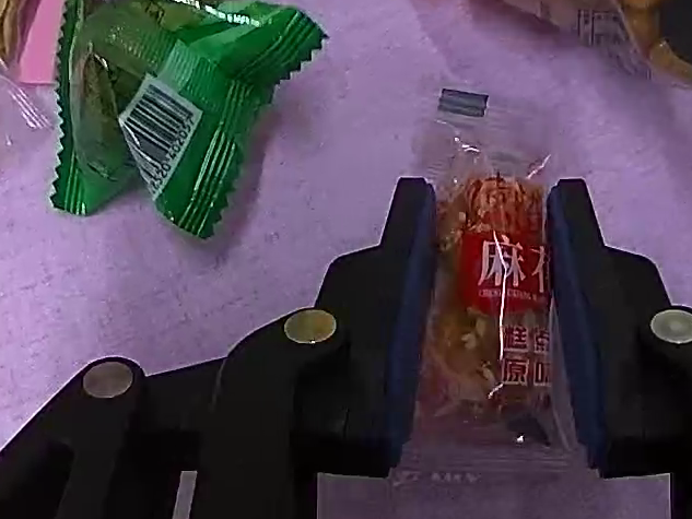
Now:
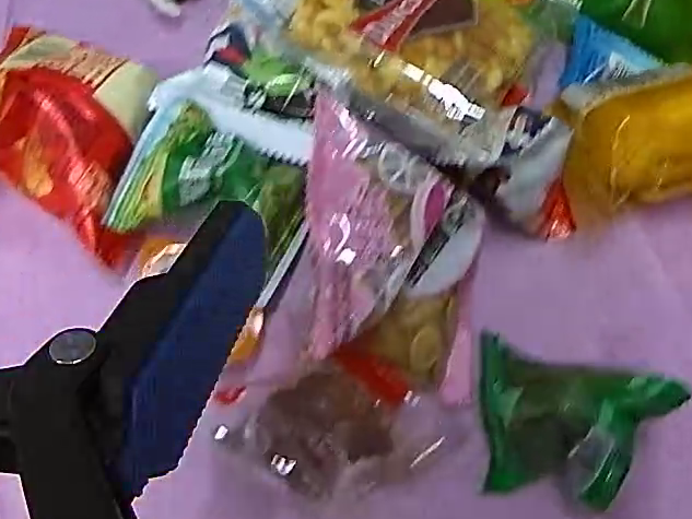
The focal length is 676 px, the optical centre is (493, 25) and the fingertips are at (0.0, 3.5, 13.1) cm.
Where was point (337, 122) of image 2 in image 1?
out of view
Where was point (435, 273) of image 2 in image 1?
out of view
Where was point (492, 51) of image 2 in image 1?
out of view
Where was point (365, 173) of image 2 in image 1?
out of view
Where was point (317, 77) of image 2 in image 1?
out of view
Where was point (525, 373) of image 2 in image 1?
[86, 7]
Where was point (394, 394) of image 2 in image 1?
out of view
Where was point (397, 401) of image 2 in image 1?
out of view
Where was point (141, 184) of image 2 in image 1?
out of view
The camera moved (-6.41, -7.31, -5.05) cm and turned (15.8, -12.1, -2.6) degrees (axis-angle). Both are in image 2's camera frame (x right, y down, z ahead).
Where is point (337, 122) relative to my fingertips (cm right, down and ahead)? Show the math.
Match in image 1: out of view, so can't triangulate
Estimated depth ≈ 19.4 cm
Right of the camera ≈ -4.6 cm
Down from the camera ≈ 2.9 cm
Offset = (right, down, depth) - fingertips = (-4.6, 2.9, 19.4) - (0.0, 3.5, 13.1) = (-4.6, -0.6, 6.3) cm
Between the fingers? no
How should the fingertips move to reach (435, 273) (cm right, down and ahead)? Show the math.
Match in image 1: out of view, so can't triangulate
Estimated depth ≈ 19.3 cm
Right of the camera ≈ -1.7 cm
Down from the camera ≈ 7.5 cm
Offset = (right, down, depth) - fingertips = (-1.7, 7.5, 19.3) - (0.0, 3.5, 13.1) = (-1.7, 4.0, 6.2) cm
Between the fingers? no
